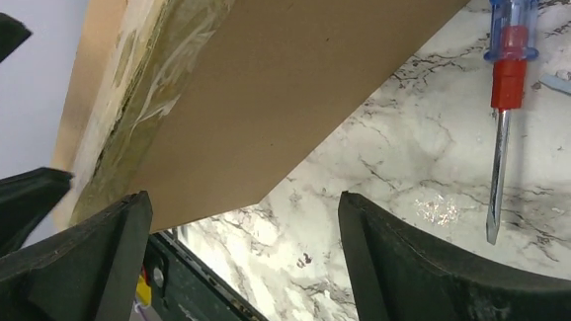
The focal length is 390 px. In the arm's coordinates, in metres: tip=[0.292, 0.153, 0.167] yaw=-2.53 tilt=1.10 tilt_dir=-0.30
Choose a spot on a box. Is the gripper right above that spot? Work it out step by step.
Box: at (266, 58)
Where the gripper would land: (436, 164)
Offset right in the image ≈ -0.017 m
Offset up in the image ≈ 0.057 m
Image right, in the arm's axes = (cos(yaw), sin(yaw)) = (cos(-2.53), sin(-2.53)) = (-0.819, -0.574)
Image up, in the arm's axes = (-sin(yaw), cos(yaw)) = (0.574, -0.819)
Move = offset right · image right + offset up · image up = -0.017 · (-0.819, -0.574) + 0.057 · (0.574, -0.819) = (0.047, -0.037) m
Target = tip + move = (0.292, 0.153) + (0.047, -0.037) = (0.339, 0.116) m
Distance to move = √(0.047² + (-0.037)²) = 0.060 m
Lined up (within 0.02 m)? 0.060 ≥ 0.02, so no
